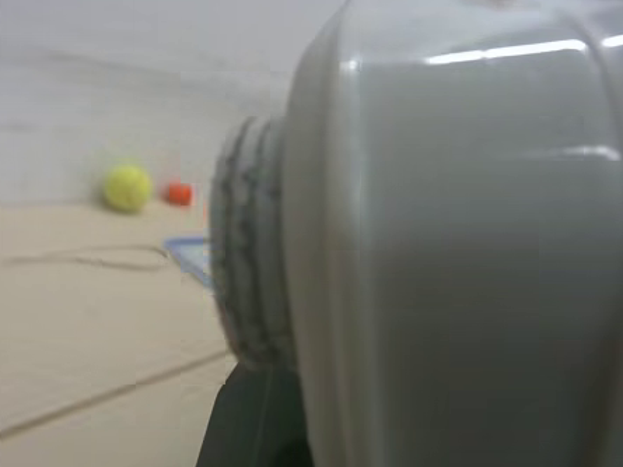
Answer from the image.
(1) Depth estimate for the spot at pixel (405,70), please.
Solution: 55 millimetres
(2) Please report the distance between the lens and the spot at pixel (268,446).
Solution: 62 millimetres
(3) i need the depth for the spot at pixel (308,122)
Solution: 52 millimetres
(4) Check: the spot at pixel (364,31) nearer than 30 millimetres to camera? Write 1 for yes and 0 for no.
Solution: 0
(5) how far away is the spot at pixel (388,394) from the camera in this shot
Solution: 48 millimetres
(6) Please report the distance between the lens and the spot at pixel (310,60).
Solution: 60 millimetres
(7) What's the spatial distance between the spot at pixel (388,394) and the spot at pixel (308,122)?
Solution: 26 millimetres
(8) depth from camera for the spot at pixel (550,24)
Solution: 58 millimetres
